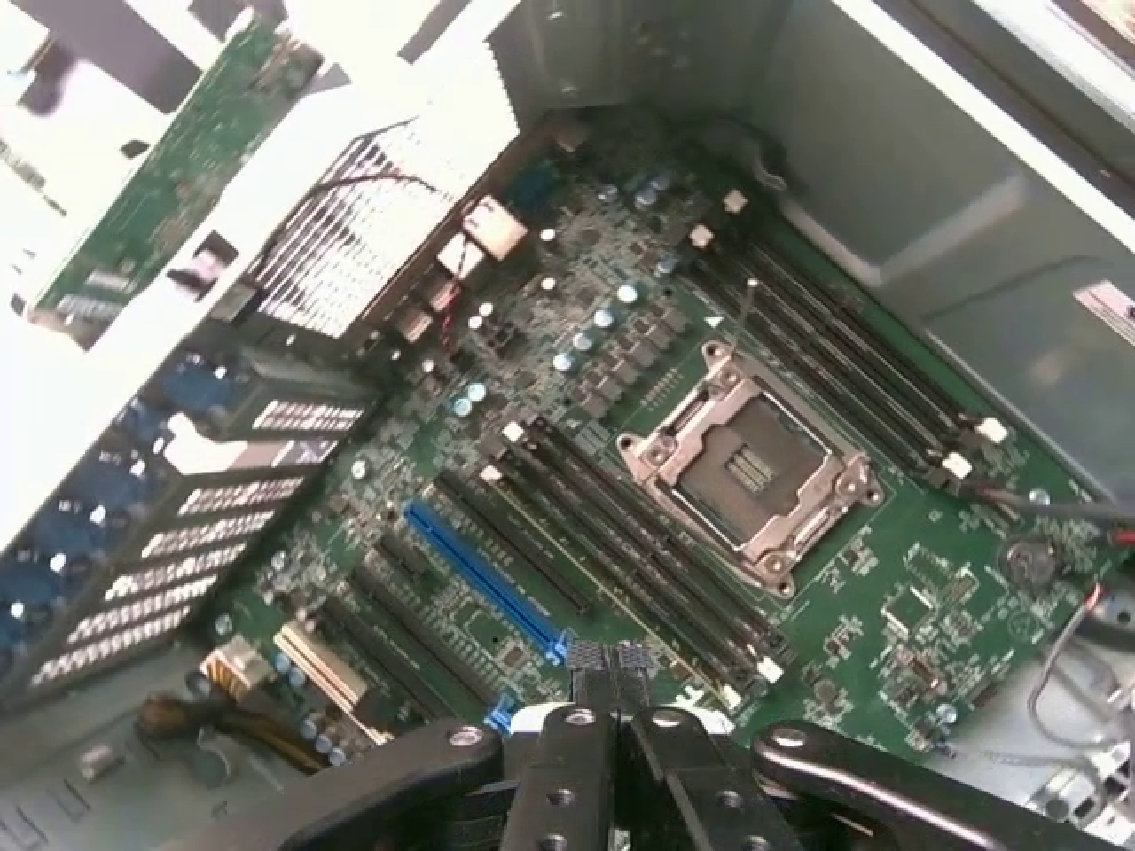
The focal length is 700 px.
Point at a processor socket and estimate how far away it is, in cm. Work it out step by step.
Position in the image: (747, 465)
Edges: (680, 404), (823, 534)
Span in the image = √((823 − 680)² + (534 − 404)²) = 193 px
Physical span ≈ 8.3 cm
Depth = focal length × physical span / span in the image = 700 × 8.3 / 193 = 30.1 cm
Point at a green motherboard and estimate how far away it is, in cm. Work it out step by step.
Position in the image: (261, 71)
Edges: (79, 318), (288, 36)
Span in the image = √((288 − 79)² + (318 − 36)²) = 351 px
Physical span ≈ 14.9 cm
Depth = focal length × physical span / span in the image = 700 × 14.9 / 351 = 29.7 cm
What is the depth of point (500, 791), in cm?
9.6
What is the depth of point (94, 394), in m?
0.18
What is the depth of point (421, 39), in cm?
18.6
